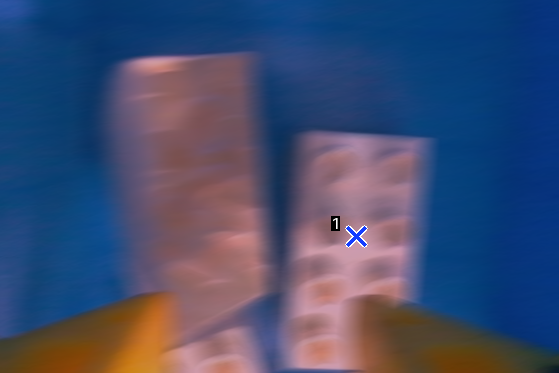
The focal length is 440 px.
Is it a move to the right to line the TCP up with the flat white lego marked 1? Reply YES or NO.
YES
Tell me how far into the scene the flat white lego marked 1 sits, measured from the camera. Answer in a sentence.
It's about 113 millimetres away.
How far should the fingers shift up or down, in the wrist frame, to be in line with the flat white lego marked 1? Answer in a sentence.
I'd say 4 millimetres up.
